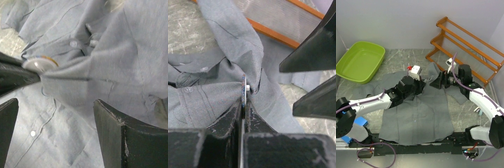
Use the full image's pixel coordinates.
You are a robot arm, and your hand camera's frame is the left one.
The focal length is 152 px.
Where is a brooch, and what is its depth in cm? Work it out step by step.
Location: (39, 64)
Opposite edges: (27, 69), (54, 60)
Apparent span = sqrt((54 - 27)^2 + (69 - 60)^2) = 28 px
True span ≈ 3.3 cm
Distance = focal length * true span / apparent span = 152 * 3.3 / 28 = 17.9 cm
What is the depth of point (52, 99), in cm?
36.9
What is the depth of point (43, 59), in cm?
16.5
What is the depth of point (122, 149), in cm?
7.9
